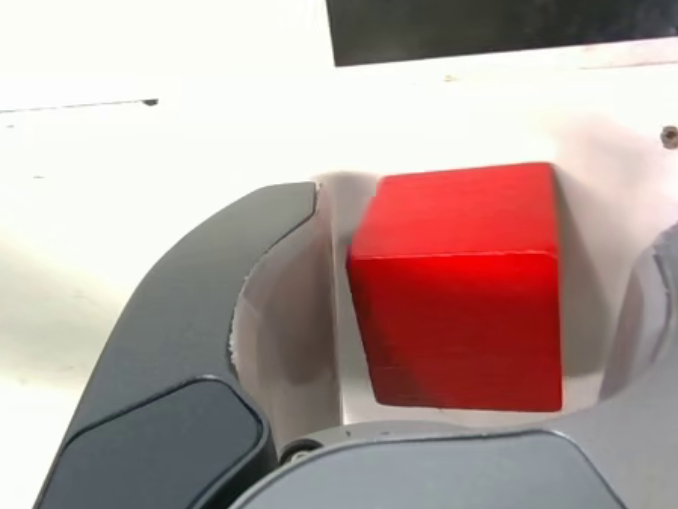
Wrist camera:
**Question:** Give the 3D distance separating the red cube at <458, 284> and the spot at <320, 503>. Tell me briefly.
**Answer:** ~6.2 centimetres

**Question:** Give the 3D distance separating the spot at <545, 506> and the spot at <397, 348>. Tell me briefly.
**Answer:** ~6.8 centimetres

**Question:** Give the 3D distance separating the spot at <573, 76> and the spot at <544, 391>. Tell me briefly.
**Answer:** ~6.6 centimetres

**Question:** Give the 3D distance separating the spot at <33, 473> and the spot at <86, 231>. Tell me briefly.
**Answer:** ~15.5 centimetres

